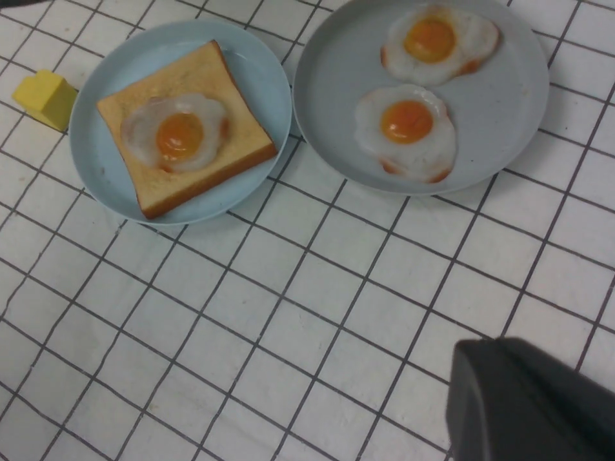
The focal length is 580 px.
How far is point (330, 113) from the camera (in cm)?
47.0
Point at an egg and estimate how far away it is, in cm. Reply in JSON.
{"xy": [405, 133], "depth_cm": 44.2}
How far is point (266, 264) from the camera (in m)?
0.440
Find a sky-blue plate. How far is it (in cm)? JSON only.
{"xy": [159, 46], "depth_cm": 51.6}
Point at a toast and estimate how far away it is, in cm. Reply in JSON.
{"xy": [196, 75], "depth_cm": 48.6}
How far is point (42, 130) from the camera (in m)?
0.523
